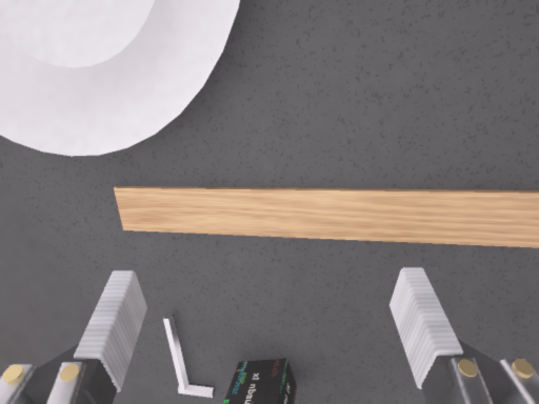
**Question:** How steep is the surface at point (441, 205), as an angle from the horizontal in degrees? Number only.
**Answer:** 0

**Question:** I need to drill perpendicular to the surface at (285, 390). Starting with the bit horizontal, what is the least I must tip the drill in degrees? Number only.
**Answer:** 1

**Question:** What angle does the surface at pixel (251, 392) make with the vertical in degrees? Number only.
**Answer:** 0

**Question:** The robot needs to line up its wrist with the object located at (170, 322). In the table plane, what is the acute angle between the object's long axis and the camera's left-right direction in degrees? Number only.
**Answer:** 85

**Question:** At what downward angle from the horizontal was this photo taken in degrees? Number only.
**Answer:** 65

